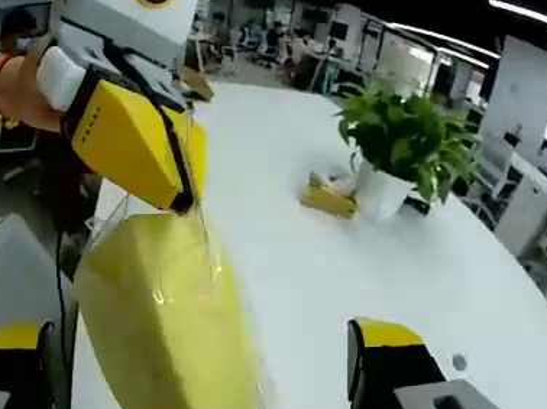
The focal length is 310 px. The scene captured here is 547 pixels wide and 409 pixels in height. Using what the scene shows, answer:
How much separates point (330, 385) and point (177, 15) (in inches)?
17.72

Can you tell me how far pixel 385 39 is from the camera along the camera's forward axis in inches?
196.50

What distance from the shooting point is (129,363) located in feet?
0.293

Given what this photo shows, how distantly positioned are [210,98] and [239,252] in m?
0.966

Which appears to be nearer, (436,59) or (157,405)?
(157,405)

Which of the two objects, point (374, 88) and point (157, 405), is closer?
point (157, 405)

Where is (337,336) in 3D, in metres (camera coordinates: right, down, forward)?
(0.110, 0.205, 0.447)

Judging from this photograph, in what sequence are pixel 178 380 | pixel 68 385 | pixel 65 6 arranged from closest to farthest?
pixel 178 380 → pixel 65 6 → pixel 68 385

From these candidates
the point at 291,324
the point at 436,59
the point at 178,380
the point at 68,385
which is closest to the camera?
the point at 178,380

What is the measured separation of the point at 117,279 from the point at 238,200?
60.2cm

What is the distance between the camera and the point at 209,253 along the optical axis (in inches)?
3.91

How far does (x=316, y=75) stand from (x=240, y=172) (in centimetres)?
515.8

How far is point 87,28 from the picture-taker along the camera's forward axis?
12.6cm

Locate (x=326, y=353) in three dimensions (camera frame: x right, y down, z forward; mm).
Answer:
(89, 219, 416)

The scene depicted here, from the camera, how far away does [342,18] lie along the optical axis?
16.205 ft

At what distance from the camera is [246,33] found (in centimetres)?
529.5

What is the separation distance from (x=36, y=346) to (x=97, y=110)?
83mm

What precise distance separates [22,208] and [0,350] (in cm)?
193.5

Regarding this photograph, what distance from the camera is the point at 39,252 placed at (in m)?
0.306

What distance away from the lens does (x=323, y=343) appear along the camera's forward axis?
1.412 feet

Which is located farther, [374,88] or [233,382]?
[374,88]

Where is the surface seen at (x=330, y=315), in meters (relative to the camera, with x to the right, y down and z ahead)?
(0.101, 0.181, 0.478)

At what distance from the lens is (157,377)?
3.25 inches
